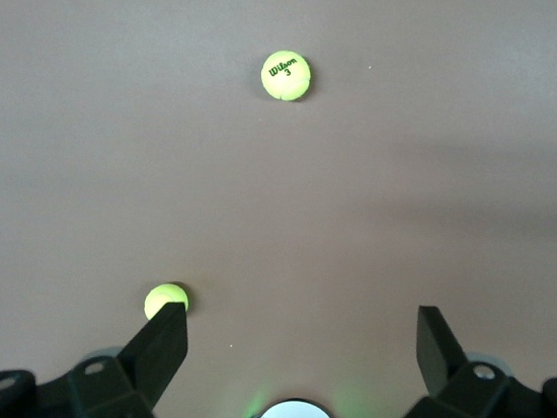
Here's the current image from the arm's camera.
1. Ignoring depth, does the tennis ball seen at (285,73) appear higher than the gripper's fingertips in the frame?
yes
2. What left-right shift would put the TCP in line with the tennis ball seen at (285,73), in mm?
left by 48 millimetres
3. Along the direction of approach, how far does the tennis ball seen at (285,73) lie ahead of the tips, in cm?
around 39 centimetres
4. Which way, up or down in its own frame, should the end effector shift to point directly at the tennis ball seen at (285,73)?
up
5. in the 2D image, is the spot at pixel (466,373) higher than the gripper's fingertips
no
